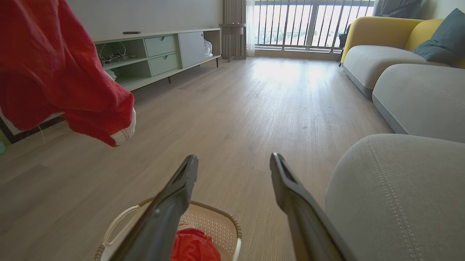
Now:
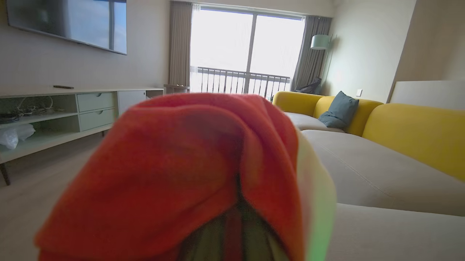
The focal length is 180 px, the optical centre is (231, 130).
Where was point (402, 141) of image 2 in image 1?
out of view
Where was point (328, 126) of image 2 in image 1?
[429, 59]
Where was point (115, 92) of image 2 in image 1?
[176, 35]
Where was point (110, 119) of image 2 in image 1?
[174, 64]
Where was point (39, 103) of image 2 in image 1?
[115, 50]
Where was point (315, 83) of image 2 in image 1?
[412, 3]
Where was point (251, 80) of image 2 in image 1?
[321, 7]
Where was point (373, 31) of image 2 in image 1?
out of view
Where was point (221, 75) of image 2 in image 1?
[283, 5]
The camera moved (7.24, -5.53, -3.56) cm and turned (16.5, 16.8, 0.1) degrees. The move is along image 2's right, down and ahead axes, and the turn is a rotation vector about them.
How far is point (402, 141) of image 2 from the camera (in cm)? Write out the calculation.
In image 1: out of view, so can't triangulate
Estimated depth ≈ 105.9 cm
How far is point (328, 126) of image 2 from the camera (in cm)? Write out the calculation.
In image 1: (429, 59)
Lens distortion: too large to triangulate
Estimated depth ≈ 161.0 cm
